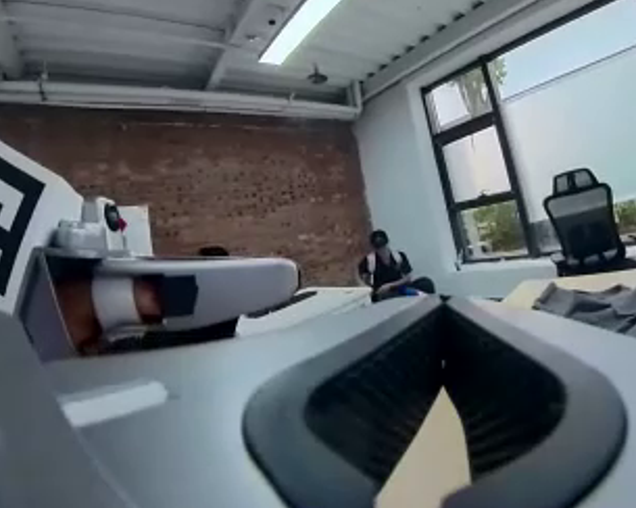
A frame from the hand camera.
* **further back: the garment at 618,309 or point 399,153:** Point 399,153.
